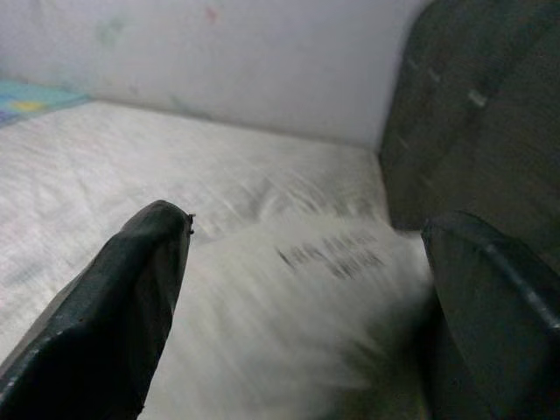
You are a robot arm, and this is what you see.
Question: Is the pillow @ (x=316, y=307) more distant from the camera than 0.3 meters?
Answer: yep

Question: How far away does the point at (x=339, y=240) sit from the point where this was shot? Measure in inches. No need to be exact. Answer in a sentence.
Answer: Seen from the camera, the point at (x=339, y=240) lies at a depth of 20 inches.

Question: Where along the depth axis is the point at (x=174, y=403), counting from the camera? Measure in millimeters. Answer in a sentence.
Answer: From where the picture was taken, the point at (x=174, y=403) is about 282 millimeters away.

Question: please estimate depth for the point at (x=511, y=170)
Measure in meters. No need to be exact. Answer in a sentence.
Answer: In this image, the depth of the point at (x=511, y=170) is roughly 0.38 meters.

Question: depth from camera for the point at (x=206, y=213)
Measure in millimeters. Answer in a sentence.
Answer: The camera is separated from the point at (x=206, y=213) by 819 millimeters.

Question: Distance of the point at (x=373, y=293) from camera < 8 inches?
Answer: nope

